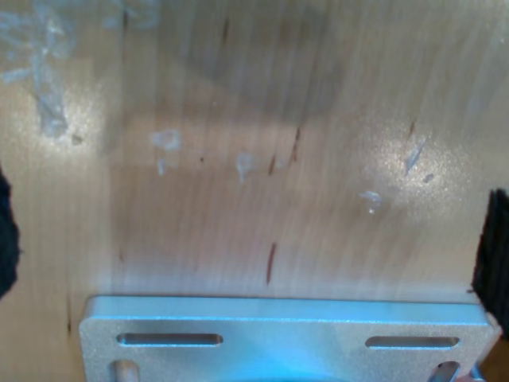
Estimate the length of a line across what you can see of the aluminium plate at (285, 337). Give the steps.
True size ≈ 13.0 cm
Edges: (80, 338), (493, 338)
Size in the image = 493 − 80 = 413 px
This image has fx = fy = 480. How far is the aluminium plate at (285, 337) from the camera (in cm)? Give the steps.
Distance = focal length × true size / size in the image = 480 × 13.0 / 413 = 15.1 cm
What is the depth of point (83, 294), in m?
0.144
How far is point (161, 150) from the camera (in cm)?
12.0
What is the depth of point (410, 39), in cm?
10.9
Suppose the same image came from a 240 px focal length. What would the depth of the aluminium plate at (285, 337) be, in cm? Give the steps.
Distance = focal length × true size / size in the image = 240 × 13.0 / 413 = 7.6 cm
